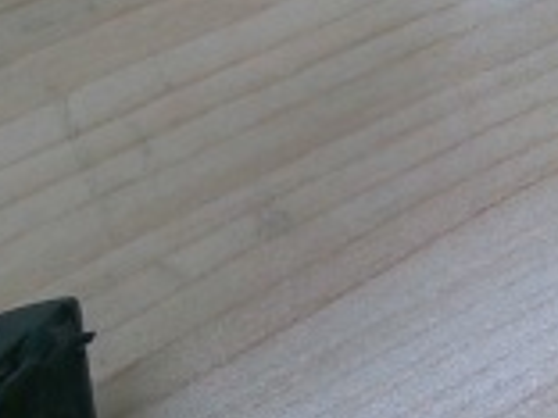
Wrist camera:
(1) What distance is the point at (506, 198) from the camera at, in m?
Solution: 0.110 metres from the camera.
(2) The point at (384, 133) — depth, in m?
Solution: I'd say 0.119 metres.
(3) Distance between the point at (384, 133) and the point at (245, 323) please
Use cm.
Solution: approx 3.6 centimetres
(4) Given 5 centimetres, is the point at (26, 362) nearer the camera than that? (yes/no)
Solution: No.
